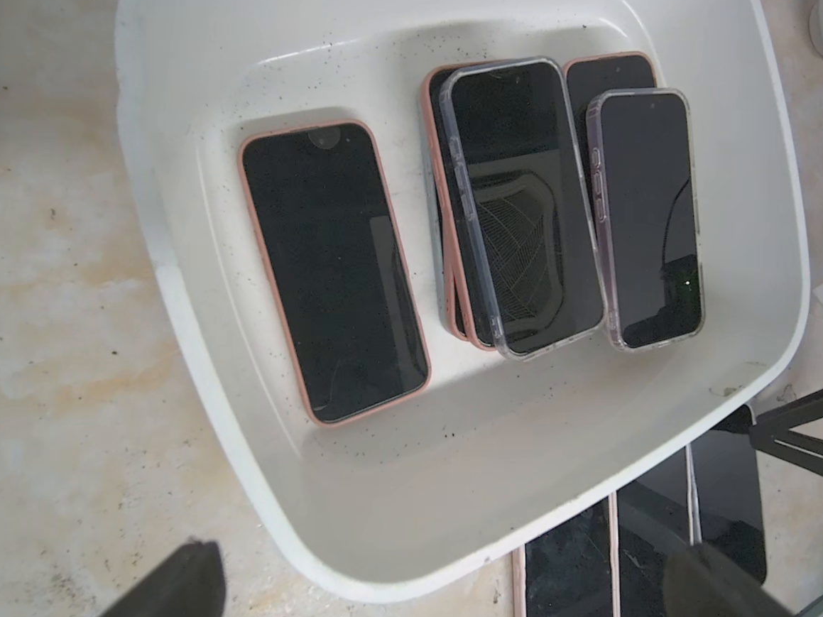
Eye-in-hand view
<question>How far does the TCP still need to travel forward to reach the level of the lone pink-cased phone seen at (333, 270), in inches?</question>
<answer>6.6 inches</answer>
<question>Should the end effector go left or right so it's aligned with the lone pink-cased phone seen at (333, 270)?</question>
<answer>left</answer>
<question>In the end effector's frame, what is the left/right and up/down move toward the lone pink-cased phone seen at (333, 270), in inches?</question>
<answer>left by 2.0 inches; down by 0.9 inches</answer>
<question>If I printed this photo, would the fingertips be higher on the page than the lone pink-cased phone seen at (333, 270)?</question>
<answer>no</answer>
